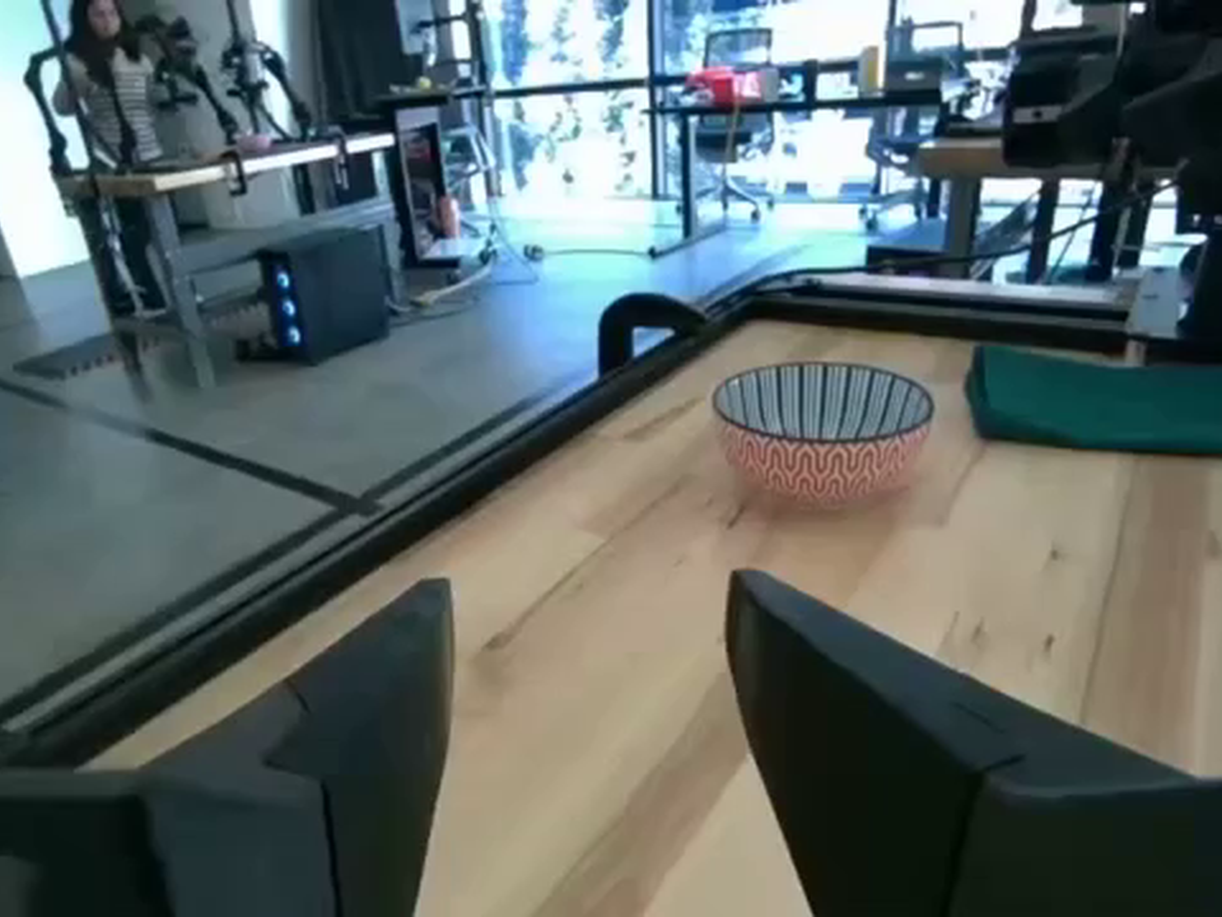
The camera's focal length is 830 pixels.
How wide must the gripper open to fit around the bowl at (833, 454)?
11 centimeters
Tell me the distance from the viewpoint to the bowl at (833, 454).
44 centimeters
